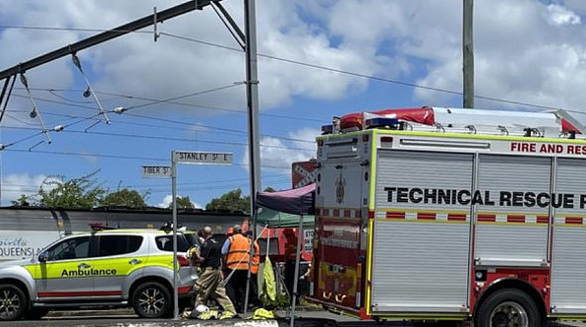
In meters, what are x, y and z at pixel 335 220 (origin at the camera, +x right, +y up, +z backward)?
(0.56, -0.74, -14.25)

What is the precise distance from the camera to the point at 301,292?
18.7 m

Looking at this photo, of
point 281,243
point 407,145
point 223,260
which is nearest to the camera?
point 407,145

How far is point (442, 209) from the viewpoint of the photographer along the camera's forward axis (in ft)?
43.5

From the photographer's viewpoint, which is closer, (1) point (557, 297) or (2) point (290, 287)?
(1) point (557, 297)

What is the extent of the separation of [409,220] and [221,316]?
217 inches

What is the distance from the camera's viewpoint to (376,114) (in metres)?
14.0

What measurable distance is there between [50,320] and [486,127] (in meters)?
9.13

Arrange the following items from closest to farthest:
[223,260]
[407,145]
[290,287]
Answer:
[407,145] < [223,260] < [290,287]

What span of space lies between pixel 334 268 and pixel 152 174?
455 centimetres

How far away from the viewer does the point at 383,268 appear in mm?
13056

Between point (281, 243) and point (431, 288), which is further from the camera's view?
point (281, 243)

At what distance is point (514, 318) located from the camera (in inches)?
531

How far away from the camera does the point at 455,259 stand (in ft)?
43.5

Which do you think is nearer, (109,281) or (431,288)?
(431,288)

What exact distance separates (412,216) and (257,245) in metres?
5.95

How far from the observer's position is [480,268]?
1329 cm

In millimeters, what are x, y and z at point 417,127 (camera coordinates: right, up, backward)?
(1538, 444, -13385)

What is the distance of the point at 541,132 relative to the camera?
45.1ft

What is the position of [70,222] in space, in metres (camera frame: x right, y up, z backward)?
(-5.59, -1.47, -27.43)

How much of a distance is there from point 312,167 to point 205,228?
714 cm

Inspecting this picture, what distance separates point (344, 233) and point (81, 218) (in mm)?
14846

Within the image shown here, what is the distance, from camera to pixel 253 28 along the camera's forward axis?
73.2 feet
